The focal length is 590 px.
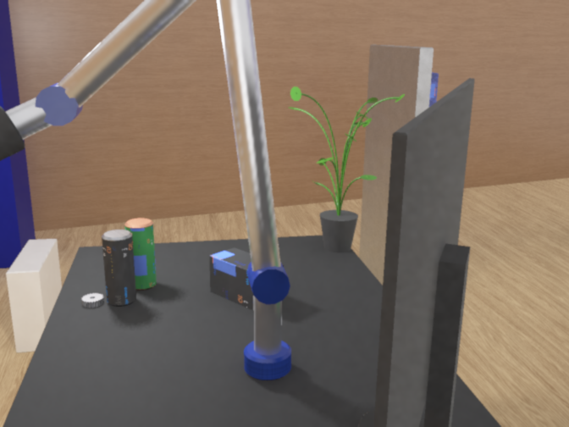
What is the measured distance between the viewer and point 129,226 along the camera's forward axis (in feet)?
3.71

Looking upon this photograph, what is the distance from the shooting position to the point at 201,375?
878mm

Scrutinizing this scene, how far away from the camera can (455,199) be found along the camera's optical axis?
0.68 meters

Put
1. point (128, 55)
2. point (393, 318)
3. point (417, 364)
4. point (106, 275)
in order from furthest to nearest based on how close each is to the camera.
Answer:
point (106, 275) → point (128, 55) → point (417, 364) → point (393, 318)

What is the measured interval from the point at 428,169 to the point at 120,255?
2.530 ft

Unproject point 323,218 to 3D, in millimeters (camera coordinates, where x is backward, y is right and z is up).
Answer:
(-1364, 91, -11)

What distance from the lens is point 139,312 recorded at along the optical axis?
42.40 inches

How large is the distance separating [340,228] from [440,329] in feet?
2.56

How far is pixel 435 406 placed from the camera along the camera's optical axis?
1.972 ft

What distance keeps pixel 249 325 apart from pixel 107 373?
0.25 metres

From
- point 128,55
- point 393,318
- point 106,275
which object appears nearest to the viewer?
point 393,318

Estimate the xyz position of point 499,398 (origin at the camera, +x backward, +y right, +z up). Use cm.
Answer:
(-198.6, 72.7, -62.7)

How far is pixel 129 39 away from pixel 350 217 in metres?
0.74

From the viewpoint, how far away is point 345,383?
0.86m

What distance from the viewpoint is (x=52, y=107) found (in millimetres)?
812

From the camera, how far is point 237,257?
113.2 cm

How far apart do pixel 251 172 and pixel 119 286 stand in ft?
1.42

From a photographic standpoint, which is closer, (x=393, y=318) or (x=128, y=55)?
(x=393, y=318)

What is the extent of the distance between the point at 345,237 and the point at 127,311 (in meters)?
0.53

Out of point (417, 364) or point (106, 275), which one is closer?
point (417, 364)

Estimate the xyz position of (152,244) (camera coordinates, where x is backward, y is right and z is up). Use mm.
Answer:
(-1157, -255, -60)

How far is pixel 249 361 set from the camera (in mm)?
866
